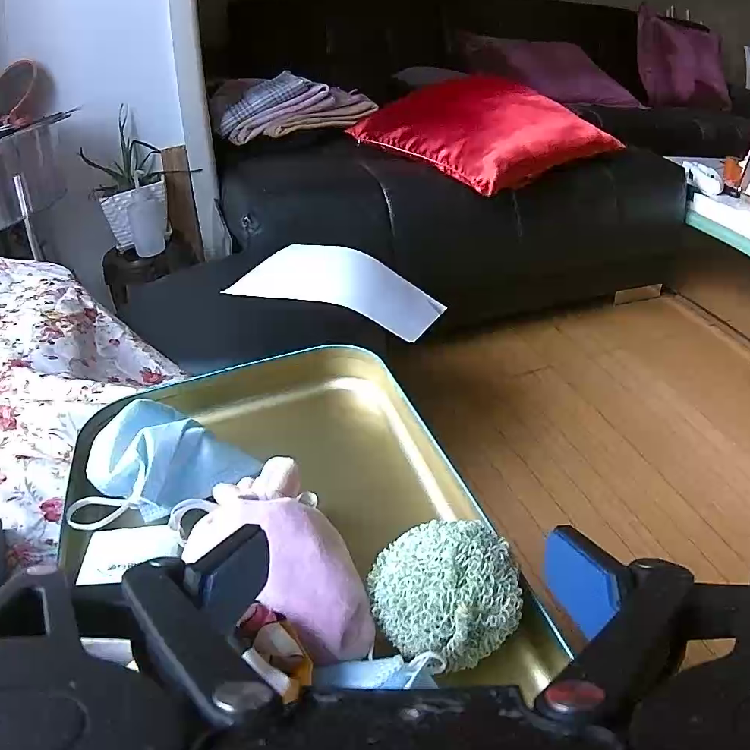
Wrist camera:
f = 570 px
[INFO] camera depth of the red cushion near (493,133): 0.934 meters
[INFO] the pink pouch near (315,585)/the blue face mask near (151,458) farther from lens: the blue face mask
[INFO] the green knitted ball near (445,582) grasp width: 0.055 meters
